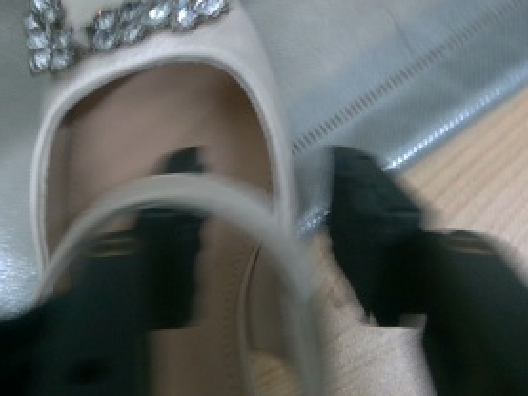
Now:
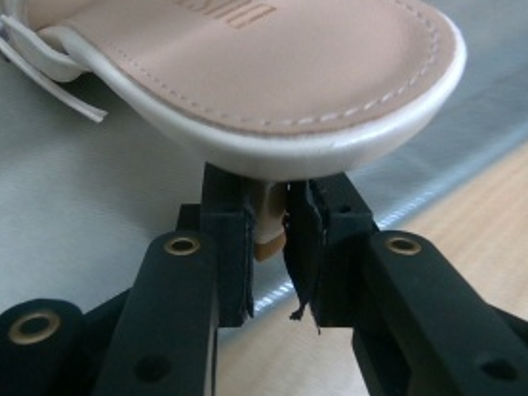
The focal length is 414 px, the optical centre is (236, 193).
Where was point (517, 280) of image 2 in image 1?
out of view
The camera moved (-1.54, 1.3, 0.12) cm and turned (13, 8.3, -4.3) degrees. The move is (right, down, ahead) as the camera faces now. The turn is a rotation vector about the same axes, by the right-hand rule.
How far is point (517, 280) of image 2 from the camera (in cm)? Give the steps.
Same point in image 1: out of view, so can't triangulate
Estimated depth ~ 14.9 cm
